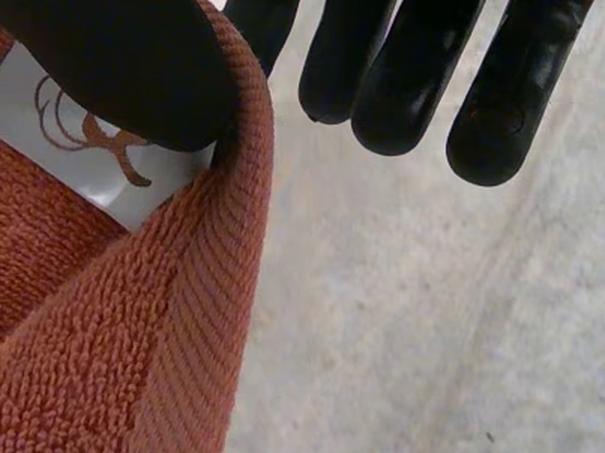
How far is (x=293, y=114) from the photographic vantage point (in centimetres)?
95.8

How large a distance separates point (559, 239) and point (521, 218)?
5.1 centimetres

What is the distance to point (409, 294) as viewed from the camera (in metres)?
0.770

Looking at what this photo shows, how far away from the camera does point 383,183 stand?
83.9 cm

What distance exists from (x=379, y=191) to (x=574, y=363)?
0.328 m

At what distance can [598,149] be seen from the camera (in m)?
0.723

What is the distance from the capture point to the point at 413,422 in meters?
0.714

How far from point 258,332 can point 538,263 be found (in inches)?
15.03

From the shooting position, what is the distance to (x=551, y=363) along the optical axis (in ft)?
2.198

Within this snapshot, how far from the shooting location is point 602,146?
0.722m

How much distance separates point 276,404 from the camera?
796 mm

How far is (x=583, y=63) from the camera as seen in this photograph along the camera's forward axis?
2.506ft

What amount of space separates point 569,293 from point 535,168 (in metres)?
0.164

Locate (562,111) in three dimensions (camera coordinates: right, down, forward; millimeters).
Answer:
(339, -150, 758)

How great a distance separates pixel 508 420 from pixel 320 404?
0.227 metres

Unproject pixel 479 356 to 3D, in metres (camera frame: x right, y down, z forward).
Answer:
(0.207, 0.150, 0.706)

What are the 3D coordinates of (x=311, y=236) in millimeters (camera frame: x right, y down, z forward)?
(13, 13, 862)

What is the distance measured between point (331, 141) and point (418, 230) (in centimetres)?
20.7
